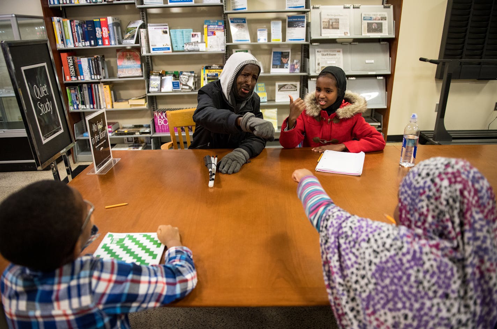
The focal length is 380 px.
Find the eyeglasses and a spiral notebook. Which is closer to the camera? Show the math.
Eyeglasses: pixel (87, 215), depth ≈ 103.7 cm
Spiral notebook: pixel (341, 163), depth ≈ 186.3 cm
Compare the depths: 103.7 < 186.3
Answer: eyeglasses
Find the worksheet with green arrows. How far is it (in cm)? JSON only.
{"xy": [131, 248], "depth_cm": 125.2}
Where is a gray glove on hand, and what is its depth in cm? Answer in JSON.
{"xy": [257, 126], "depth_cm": 173.1}
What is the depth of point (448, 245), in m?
0.87
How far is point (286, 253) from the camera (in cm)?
122.8
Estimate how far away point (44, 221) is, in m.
0.92
